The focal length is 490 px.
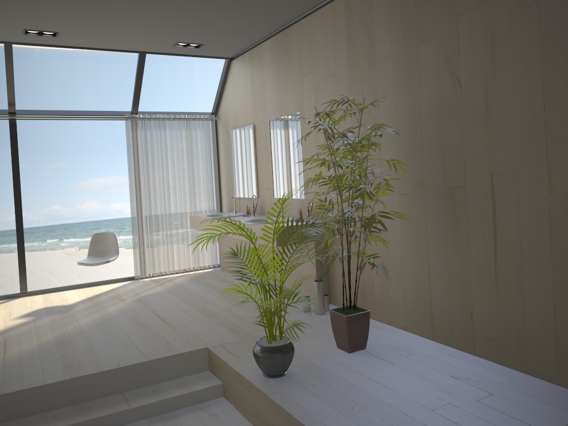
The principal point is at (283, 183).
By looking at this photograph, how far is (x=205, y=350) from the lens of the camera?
11.8 feet

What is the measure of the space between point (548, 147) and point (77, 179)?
15.0 meters

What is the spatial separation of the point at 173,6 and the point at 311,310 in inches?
116

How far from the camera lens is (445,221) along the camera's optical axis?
3.31 metres

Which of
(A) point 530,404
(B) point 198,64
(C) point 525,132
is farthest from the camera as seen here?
(B) point 198,64

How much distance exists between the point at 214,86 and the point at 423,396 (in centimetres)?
1501

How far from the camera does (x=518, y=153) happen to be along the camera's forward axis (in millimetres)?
2802

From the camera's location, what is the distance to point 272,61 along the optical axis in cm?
532

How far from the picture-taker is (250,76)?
5812mm

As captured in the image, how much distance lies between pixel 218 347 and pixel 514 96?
2585mm

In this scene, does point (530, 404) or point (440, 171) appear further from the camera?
point (440, 171)

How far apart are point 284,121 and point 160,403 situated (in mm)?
2996

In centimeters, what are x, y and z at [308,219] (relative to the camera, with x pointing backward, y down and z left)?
(-321, 24, -16)

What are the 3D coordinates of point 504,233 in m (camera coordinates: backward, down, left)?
(-2.92, 0.30, -1.31)

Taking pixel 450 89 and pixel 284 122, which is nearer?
pixel 450 89

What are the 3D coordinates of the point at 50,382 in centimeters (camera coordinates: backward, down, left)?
(-311, 126, 148)

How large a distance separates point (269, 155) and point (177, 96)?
11687mm

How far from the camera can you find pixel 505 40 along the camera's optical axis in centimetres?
284

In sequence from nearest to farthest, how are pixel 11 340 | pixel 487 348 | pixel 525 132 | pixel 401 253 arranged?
pixel 525 132, pixel 487 348, pixel 401 253, pixel 11 340

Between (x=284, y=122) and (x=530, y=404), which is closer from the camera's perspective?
(x=530, y=404)

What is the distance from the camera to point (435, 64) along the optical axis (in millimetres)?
3305

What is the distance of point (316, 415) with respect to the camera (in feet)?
8.17

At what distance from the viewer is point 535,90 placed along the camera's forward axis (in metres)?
2.69
